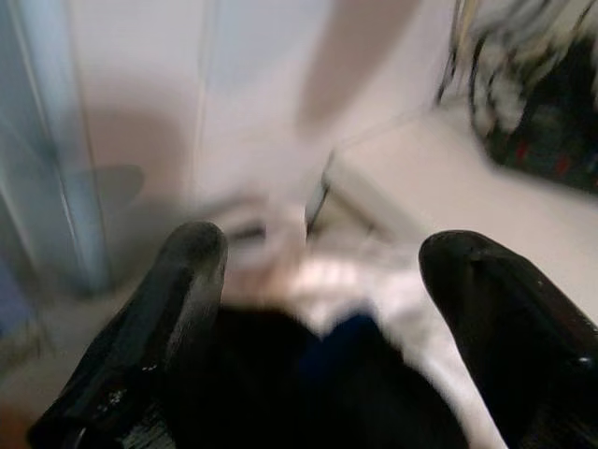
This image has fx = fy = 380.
camera range to pixel 463,351 ... 87 mm
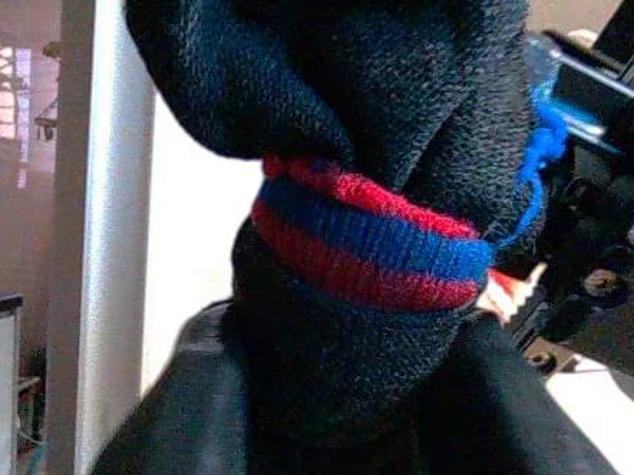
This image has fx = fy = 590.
camera range to pixel 339,286 ... 68 mm
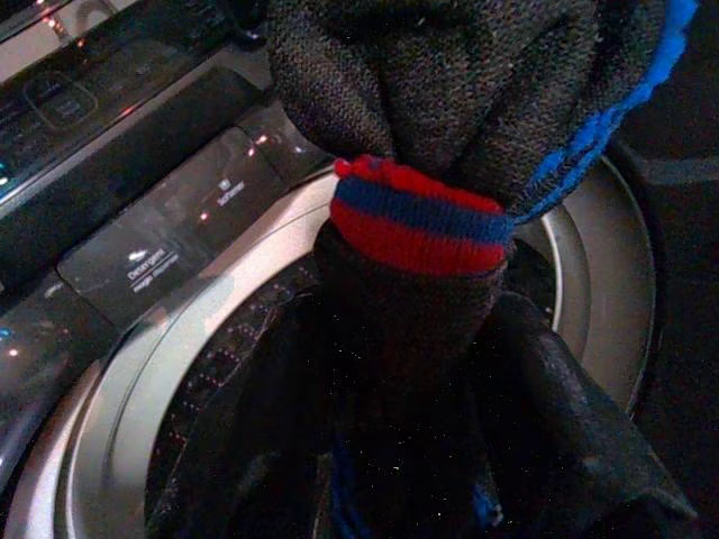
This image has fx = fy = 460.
camera range to pixel 87,492 ... 305 mm
